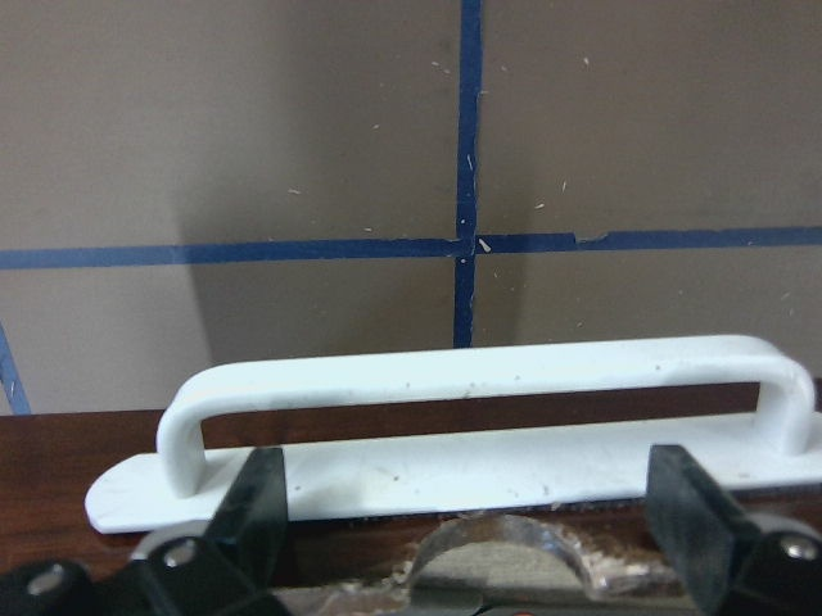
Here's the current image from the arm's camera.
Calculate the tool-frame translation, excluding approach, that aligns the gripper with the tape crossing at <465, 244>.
Move 0.7 cm to the right and 4.0 cm up.
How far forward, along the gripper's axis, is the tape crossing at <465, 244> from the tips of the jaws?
15.0 cm ahead.
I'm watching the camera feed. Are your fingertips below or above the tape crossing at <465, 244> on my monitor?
The fingertips appear below the tape crossing at <465, 244> in the photo.
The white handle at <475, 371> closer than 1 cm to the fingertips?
Nope
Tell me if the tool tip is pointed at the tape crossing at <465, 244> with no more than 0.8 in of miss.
Nope
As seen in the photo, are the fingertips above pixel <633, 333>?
Nope.
